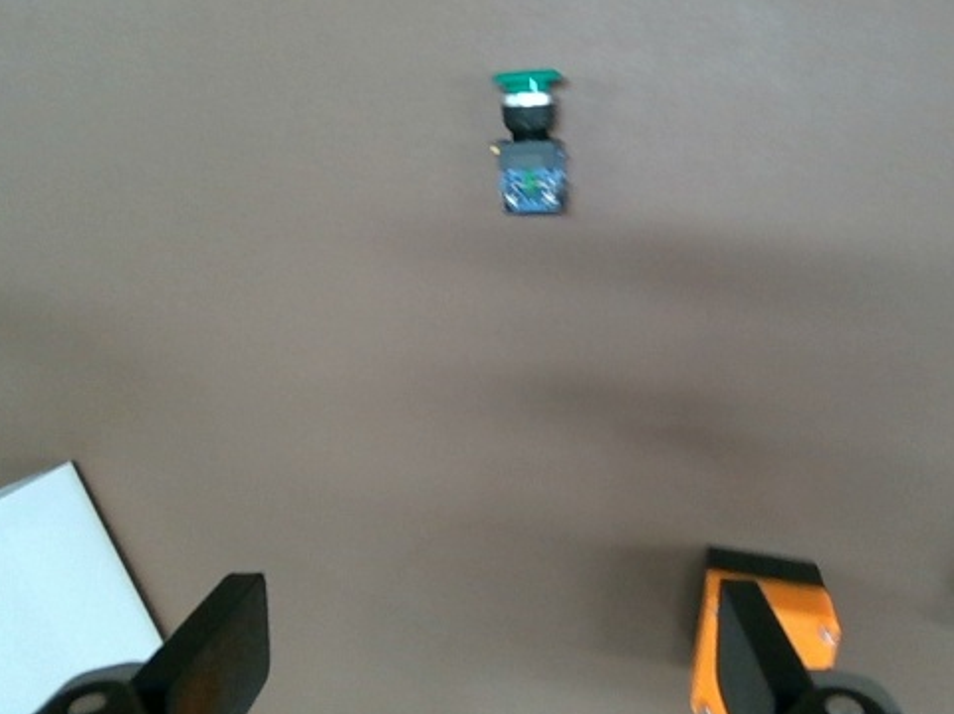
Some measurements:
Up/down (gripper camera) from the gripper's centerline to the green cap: up
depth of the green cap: 41.5 cm
